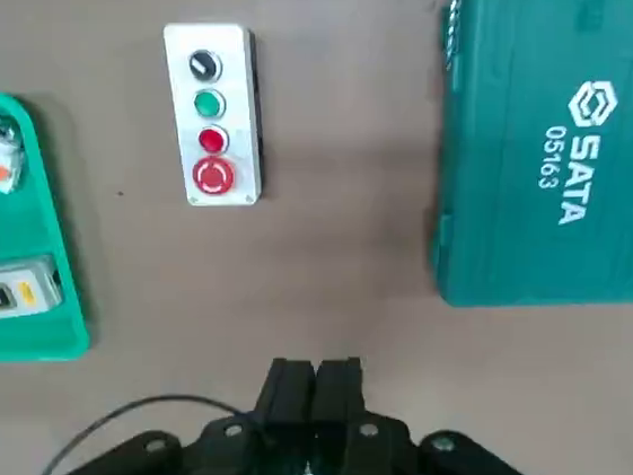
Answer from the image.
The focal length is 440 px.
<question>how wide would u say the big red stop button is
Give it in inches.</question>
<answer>1.6 inches</answer>
